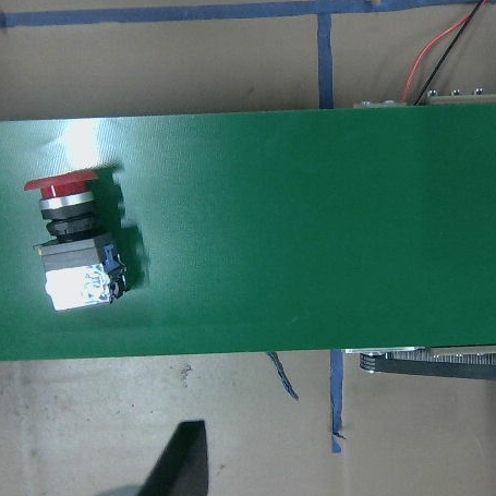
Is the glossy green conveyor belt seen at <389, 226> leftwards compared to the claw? nope
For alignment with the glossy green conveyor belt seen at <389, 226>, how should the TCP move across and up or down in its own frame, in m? right: 0.031 m, then up: 0.053 m
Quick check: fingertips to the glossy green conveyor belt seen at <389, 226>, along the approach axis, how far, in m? 0.164 m
